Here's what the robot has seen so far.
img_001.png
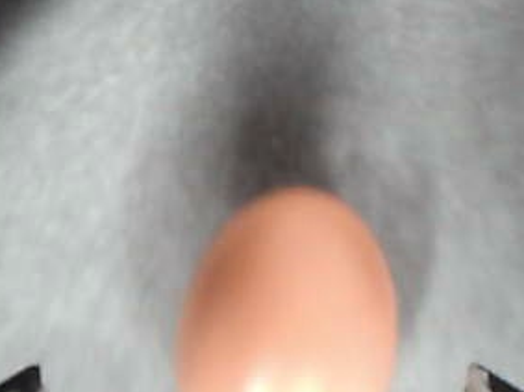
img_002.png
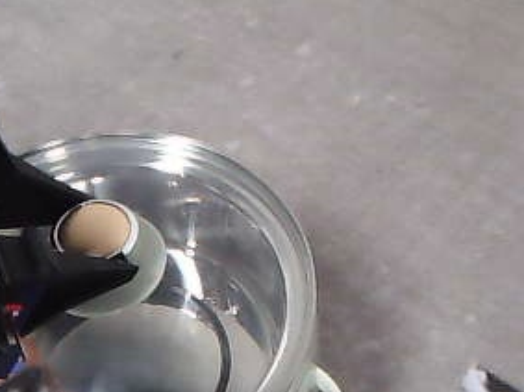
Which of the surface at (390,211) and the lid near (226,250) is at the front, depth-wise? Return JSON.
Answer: {"value": "lid near (226,250)"}
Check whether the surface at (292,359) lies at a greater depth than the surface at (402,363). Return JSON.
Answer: {"value": false}
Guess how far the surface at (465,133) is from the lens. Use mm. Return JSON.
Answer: {"value_mm": 730}
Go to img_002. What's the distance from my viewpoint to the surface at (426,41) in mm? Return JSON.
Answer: {"value_mm": 805}
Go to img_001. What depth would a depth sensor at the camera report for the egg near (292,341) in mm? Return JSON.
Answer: {"value_mm": 149}
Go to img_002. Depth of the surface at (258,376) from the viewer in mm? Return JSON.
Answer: {"value_mm": 548}
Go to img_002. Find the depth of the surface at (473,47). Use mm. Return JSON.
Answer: {"value_mm": 800}
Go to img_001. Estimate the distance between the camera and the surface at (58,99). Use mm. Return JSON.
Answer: {"value_mm": 190}
